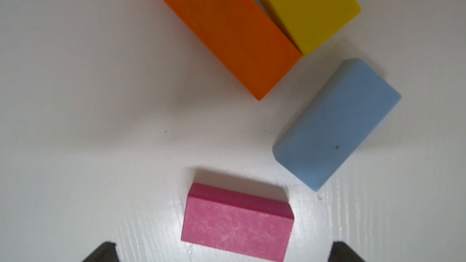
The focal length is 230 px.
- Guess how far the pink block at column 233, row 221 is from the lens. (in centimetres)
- Along the camera's viewing axis, the pink block at column 233, row 221 is 12.9 centimetres out.
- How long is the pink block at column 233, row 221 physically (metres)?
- In the real world, the longest dimension of the pink block at column 233, row 221 is about 0.060 metres.
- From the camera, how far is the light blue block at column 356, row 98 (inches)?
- From where the picture was taken, the light blue block at column 356, row 98 is about 4.6 inches away.
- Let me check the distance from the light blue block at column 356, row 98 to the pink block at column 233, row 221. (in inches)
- In the real scene, the light blue block at column 356, row 98 and the pink block at column 233, row 221 are separated by 3.5 inches, point to point.
